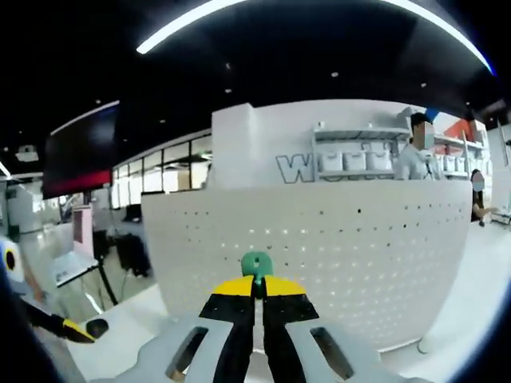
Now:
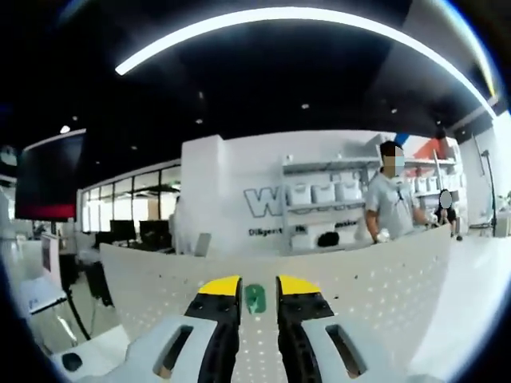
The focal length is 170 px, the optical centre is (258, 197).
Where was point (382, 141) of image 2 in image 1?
[412, 113]
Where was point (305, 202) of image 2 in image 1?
[337, 169]
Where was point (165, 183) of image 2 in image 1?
[196, 154]
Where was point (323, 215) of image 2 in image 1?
[354, 185]
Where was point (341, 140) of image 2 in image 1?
[372, 110]
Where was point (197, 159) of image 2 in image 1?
[228, 127]
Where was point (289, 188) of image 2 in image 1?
[321, 155]
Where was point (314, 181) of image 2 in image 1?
[346, 149]
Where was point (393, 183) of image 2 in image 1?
[422, 155]
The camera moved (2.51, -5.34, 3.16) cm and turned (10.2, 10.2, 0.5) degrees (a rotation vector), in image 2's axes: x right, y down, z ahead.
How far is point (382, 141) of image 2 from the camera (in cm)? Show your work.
In image 1: (412, 113)
Lens distortion: too large to triangulate
Depth ≈ 197.9 cm
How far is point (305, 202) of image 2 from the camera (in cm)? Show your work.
In image 1: (337, 169)
Lens distortion: too large to triangulate
Depth ≈ 205.0 cm
